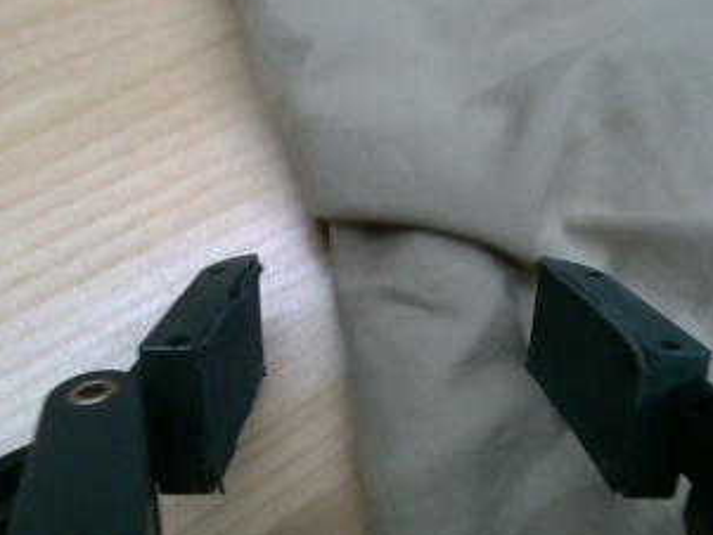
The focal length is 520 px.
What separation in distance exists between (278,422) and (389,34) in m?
0.106

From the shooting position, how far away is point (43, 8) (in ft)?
0.477

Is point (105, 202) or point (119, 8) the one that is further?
point (119, 8)

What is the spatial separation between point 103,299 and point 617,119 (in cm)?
13.5

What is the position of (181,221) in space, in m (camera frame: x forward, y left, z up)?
(0.120, 0.041, 0.011)

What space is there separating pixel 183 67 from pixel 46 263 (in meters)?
0.065

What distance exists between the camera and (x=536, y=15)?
0.159 meters

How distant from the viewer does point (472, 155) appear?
120mm

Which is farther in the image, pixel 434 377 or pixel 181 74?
pixel 181 74

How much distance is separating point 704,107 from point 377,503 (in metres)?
0.139

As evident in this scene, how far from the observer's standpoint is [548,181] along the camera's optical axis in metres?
0.120

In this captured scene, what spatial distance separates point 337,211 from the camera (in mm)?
105

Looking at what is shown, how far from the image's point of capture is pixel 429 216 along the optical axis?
10.7cm

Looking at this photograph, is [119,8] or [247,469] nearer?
[247,469]

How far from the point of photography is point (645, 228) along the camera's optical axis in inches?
4.52

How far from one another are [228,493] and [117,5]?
0.138 m

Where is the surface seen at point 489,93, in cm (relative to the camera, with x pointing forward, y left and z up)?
(13.6, -3.5, 4.6)

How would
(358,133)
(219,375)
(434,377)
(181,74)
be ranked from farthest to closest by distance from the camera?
(181,74), (358,133), (434,377), (219,375)

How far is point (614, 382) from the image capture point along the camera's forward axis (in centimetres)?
7.3

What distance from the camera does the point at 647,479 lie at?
0.071 m

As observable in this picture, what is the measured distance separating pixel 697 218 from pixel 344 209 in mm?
80

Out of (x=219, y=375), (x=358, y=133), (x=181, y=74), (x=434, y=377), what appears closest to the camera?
(x=219, y=375)

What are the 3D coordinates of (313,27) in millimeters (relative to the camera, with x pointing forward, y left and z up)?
(135, 11, 63)
